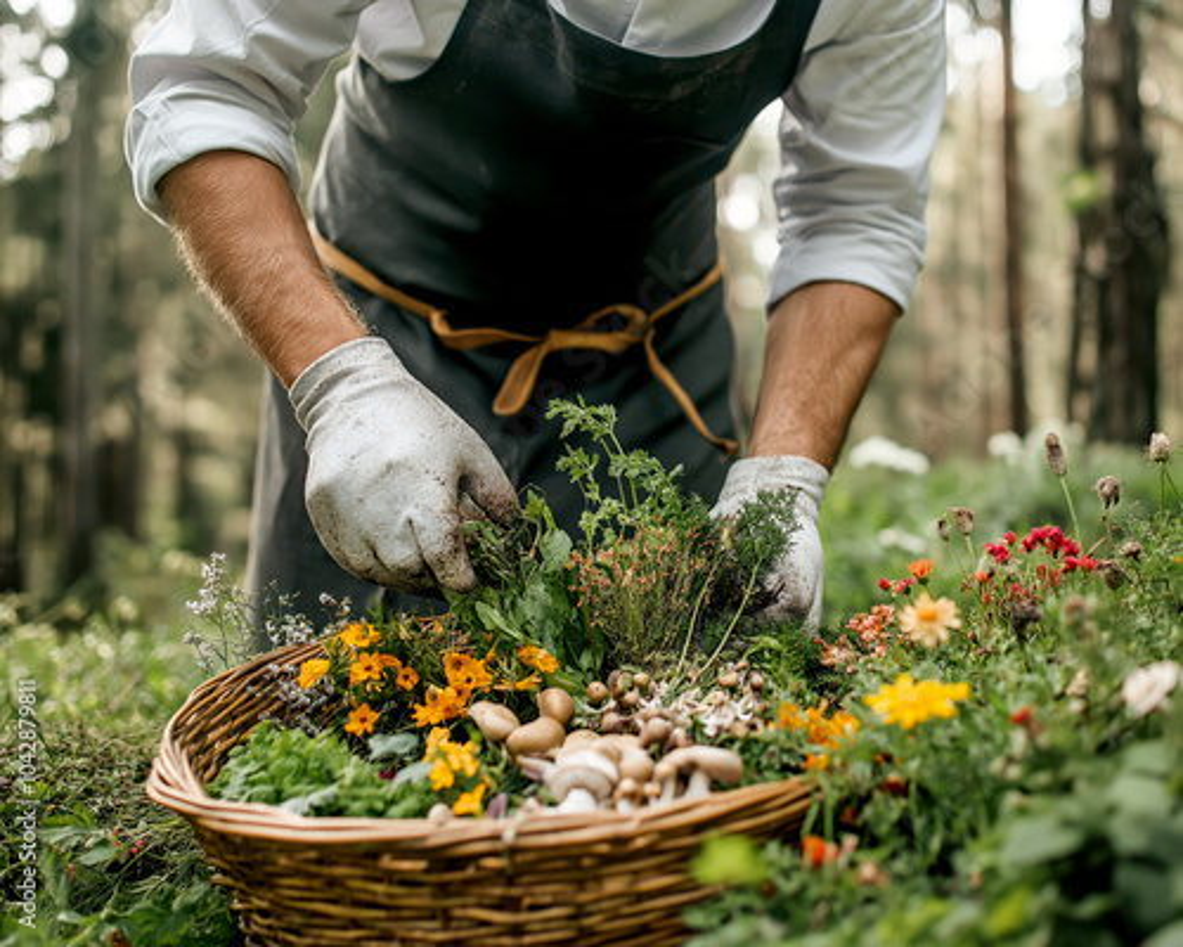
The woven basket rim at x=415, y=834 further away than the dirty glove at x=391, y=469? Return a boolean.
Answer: false
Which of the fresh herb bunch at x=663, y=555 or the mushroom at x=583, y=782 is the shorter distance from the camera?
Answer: The mushroom, by the look of it.
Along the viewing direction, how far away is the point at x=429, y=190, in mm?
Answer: Around 1270 millimetres.
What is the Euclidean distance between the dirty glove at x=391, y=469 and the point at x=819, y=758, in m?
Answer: approx 0.389 metres
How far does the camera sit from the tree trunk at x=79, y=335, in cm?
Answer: The tree trunk at x=79, y=335 sits about 485.7 centimetres away.
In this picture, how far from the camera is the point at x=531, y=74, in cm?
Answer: 118.0 centimetres from the camera.
